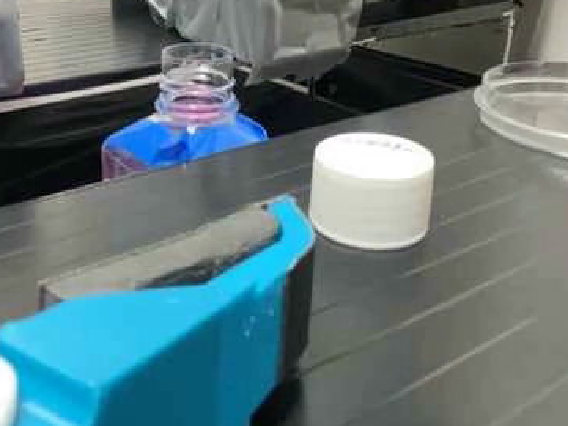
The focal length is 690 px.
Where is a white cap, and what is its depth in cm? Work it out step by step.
Location: (375, 194)
Opposite edges: (310, 186), (432, 196)
Size in the image = √((432 − 310)² + (196 − 186)²) = 122 px
Actual size ≈ 3.8 cm
Distance from the camera = focal length × actual size ÷ size in the image = 690 × 3.8 ÷ 122 = 21.5 cm
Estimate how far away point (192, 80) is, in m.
0.32
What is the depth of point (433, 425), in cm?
15.0
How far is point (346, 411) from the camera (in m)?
0.15
